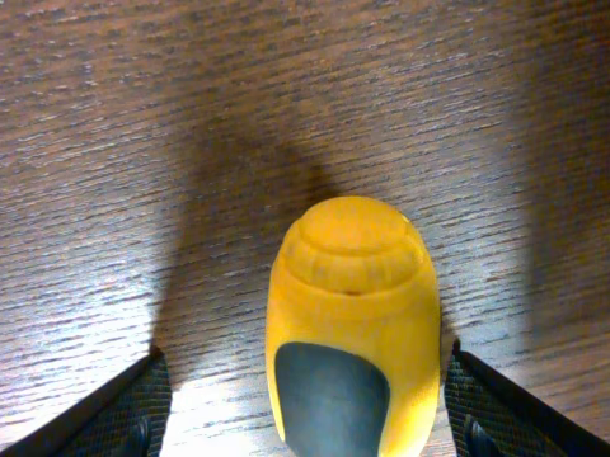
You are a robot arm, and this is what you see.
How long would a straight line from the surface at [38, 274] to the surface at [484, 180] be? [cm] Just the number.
9.2
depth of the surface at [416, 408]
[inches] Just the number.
2.7
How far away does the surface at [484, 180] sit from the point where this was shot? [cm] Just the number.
7.8
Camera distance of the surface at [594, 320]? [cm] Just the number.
9.1
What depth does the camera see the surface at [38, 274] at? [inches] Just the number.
3.4
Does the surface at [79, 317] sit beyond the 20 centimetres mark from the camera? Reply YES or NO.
NO.
